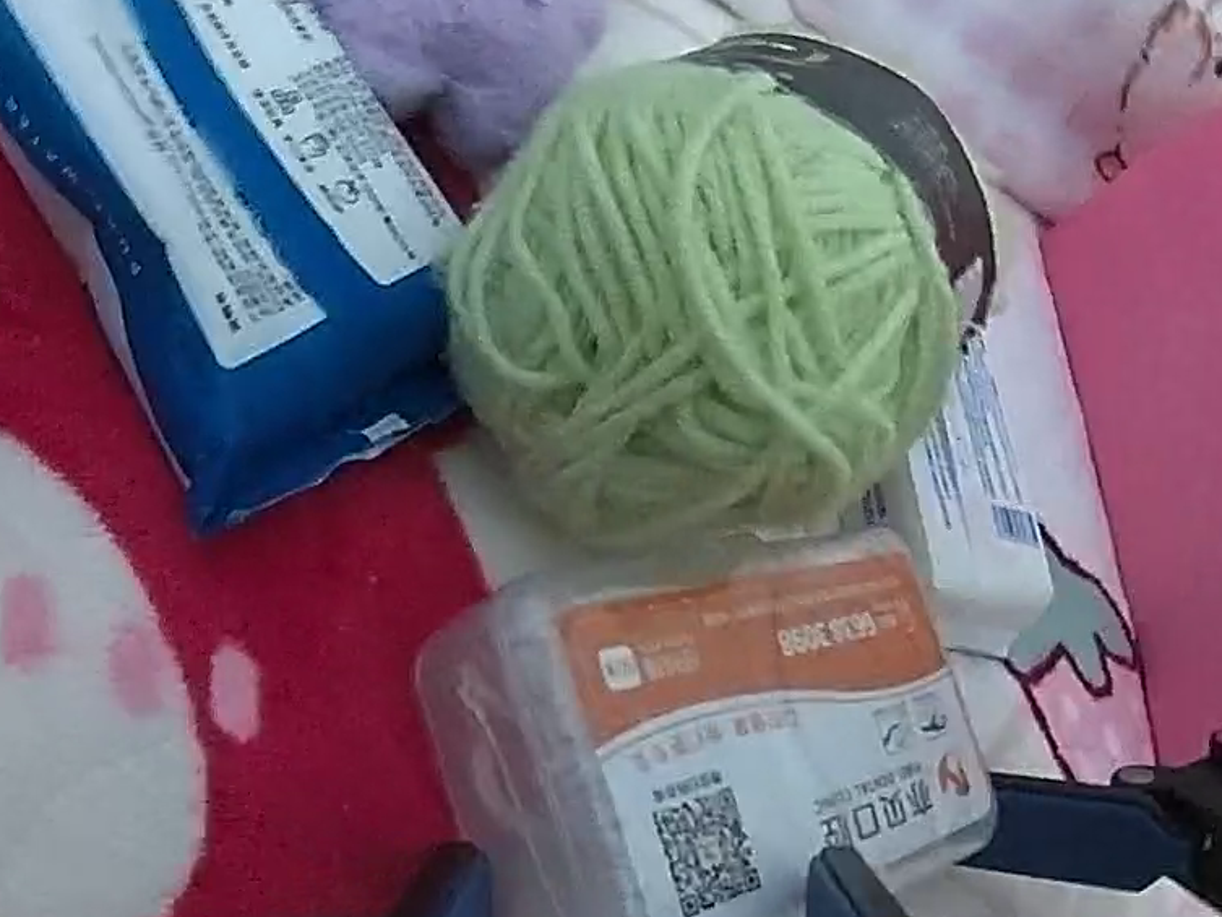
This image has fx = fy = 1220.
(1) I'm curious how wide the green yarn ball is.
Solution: roughly 2.7 inches
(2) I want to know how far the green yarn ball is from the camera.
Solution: roughly 5.8 inches
